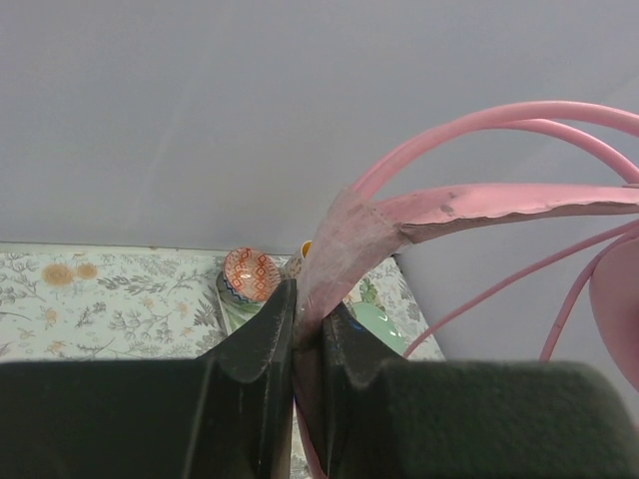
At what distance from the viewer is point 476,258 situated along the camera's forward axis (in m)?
1.042

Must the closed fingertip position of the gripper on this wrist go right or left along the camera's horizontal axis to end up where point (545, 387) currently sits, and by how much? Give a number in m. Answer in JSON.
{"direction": "right", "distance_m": 0.021}

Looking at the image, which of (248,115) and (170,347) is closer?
(248,115)

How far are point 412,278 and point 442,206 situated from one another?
3.656 ft

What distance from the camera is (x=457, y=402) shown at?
0.105 feet

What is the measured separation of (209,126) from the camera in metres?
0.554

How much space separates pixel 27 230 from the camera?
0.586 meters

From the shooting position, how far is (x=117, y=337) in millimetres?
586

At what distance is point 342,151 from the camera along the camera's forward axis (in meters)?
0.707

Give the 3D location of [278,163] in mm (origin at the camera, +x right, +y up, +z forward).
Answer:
(-57, 137, 671)

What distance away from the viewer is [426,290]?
1.147 m

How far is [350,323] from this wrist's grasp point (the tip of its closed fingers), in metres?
0.051

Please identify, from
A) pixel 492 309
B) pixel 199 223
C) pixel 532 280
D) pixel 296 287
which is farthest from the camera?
pixel 492 309

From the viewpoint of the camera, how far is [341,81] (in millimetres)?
572

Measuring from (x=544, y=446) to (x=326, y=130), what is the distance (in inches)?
25.54

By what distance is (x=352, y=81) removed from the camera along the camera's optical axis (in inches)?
22.82

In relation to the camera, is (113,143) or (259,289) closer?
(113,143)

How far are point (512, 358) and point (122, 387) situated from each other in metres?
1.091

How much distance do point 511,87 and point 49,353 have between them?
0.873 meters

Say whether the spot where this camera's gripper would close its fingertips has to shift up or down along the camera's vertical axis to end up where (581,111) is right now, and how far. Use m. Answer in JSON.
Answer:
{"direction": "up", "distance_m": 0.066}

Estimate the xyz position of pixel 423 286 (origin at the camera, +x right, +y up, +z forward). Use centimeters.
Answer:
(33.1, -12.9, 115.6)

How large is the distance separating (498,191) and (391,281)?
1013 millimetres

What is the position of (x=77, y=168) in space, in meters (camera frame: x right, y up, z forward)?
(-0.319, 0.102, 0.529)

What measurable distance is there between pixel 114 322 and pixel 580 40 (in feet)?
3.018

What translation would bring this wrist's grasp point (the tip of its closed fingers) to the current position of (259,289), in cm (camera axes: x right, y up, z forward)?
(-10.2, -7.4, 62.4)

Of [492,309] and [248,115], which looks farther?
[492,309]

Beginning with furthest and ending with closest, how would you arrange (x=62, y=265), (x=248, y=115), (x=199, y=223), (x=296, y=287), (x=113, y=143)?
(x=199, y=223) → (x=62, y=265) → (x=248, y=115) → (x=113, y=143) → (x=296, y=287)
